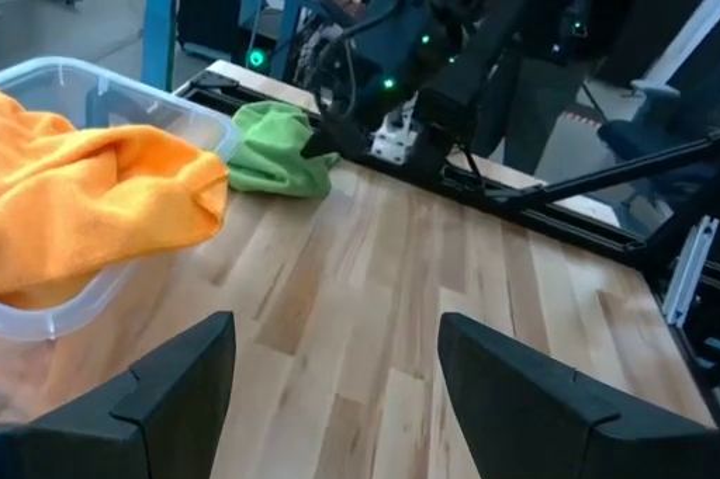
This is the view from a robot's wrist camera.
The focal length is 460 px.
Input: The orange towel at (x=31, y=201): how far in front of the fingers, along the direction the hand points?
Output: around 13.8 cm
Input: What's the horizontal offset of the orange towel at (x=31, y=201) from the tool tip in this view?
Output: left: 15.3 cm
